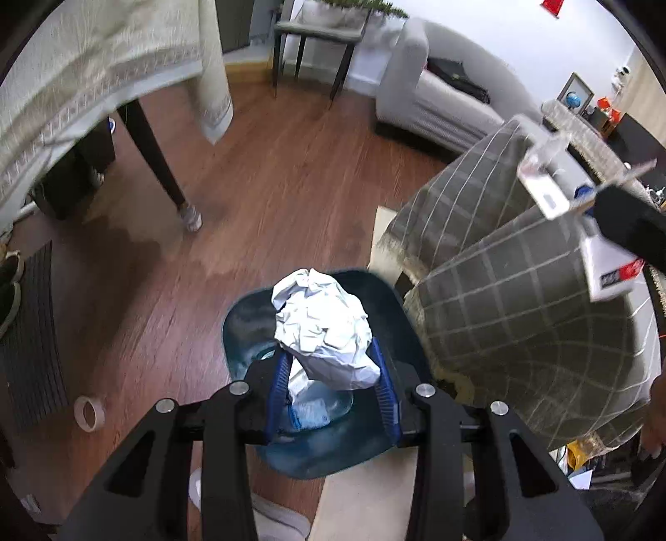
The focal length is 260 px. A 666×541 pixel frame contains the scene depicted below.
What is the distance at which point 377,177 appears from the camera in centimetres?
89.7

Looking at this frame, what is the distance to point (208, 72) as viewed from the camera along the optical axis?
0.893 ft

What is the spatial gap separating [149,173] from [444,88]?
3.940ft

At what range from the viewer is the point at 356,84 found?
1.302m

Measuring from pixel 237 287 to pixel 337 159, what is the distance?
62.1cm

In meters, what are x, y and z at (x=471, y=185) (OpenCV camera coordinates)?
(0.168, -0.108, 0.258)

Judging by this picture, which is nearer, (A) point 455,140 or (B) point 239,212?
(B) point 239,212

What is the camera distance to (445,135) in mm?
929

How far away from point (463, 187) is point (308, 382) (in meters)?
0.454

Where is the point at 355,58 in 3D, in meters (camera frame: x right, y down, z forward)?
(0.154, -1.342, 1.153)

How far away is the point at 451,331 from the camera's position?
0.244m

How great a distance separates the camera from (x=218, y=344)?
509 millimetres

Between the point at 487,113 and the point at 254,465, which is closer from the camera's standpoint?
the point at 254,465

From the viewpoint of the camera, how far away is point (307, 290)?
113 mm

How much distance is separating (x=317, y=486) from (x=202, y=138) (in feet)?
3.872

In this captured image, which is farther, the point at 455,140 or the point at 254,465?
the point at 455,140

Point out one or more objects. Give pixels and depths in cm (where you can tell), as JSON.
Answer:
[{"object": "dark blue trash bin", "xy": [249, 328]}, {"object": "crumpled paper ball", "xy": [322, 328], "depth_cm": 9.9}]

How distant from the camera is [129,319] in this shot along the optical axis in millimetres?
470
